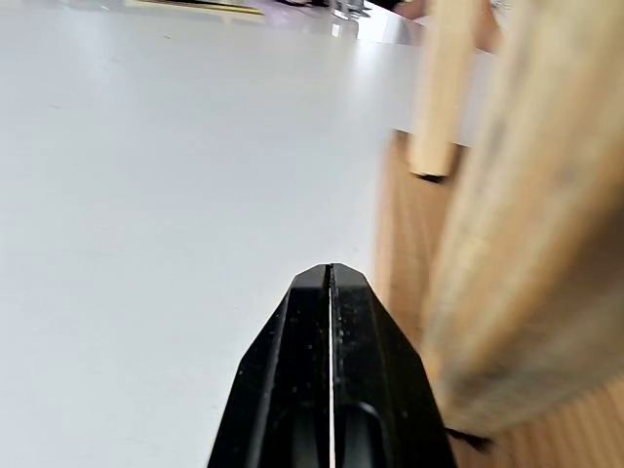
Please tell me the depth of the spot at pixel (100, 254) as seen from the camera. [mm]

127mm

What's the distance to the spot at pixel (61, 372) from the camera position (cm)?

9.4cm

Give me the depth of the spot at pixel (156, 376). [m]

0.098m

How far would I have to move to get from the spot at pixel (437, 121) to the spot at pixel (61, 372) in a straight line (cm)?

23.0cm

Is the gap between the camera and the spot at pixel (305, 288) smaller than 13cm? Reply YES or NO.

YES

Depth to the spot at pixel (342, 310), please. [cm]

6.9cm

